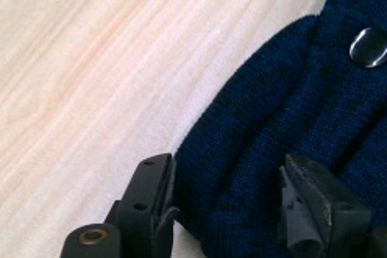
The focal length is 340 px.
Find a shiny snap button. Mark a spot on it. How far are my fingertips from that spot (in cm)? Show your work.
Where the fingertips would meet: pixel (228, 188), depth ≈ 11.4 cm
Shiny snap button: pixel (370, 46), depth ≈ 10.7 cm
Forward = object depth - fingertip depth = 10.7 - 11.4 = -0.7 cm
Right of the fingertips ≈ 4.5 cm
Down from the fingertips ≈ -4.5 cm
Straight-line distance = √(forward² + right² + down²) = √((-0.7)² + 4.5² + (-4.5)²) = 6.4 cm
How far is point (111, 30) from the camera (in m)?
0.150
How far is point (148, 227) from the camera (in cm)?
7.3
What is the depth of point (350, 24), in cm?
11.2
